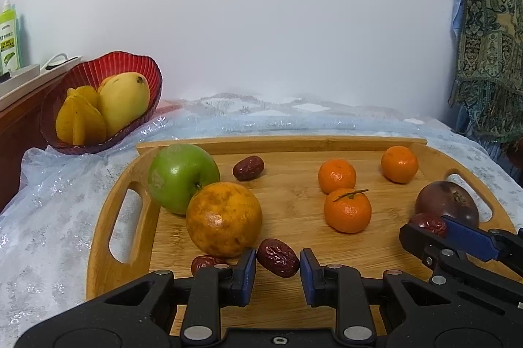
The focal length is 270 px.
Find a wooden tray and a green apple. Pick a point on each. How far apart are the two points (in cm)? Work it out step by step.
Wooden tray: at (98, 243), depth ~ 15.0 cm
Green apple: at (182, 177), depth ~ 19.2 cm
Difference across the image ~ 6.6 cm
Depth difference = 19.2 - 15.0 = 4.2 cm
Total distance = sqrt(difference across the image**2 + depth difference**2) = sqrt(6.6**2 + 4.2**2) = 7.8 cm
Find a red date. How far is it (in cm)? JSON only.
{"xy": [278, 263], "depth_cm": 14.7}
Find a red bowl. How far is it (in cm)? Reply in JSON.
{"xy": [95, 75], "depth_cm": 37.5}
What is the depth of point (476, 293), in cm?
8.7
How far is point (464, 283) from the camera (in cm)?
10.4
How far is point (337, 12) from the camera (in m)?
0.494
